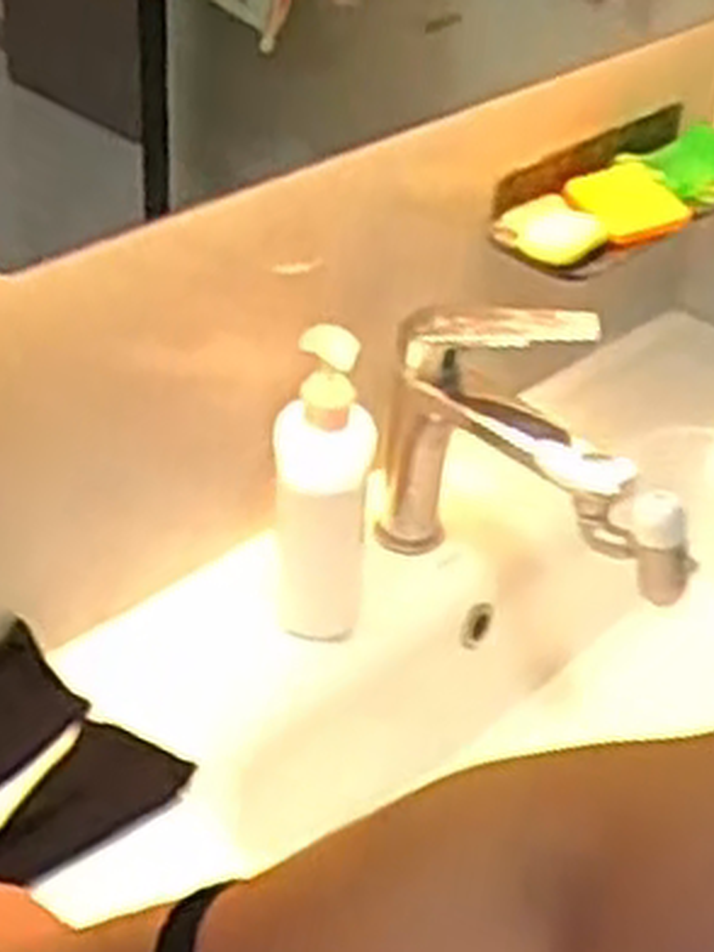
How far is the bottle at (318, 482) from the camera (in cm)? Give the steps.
Edge pixels: (324, 324), (324, 642)
Physical span ~ 18.7 cm
Apparent span = 642 - 324 = 318 px
Focal length ~ 1510 px
Depth = focal length * physical span / apparent span = 1510 * 18.7 / 318 = 88.8 cm
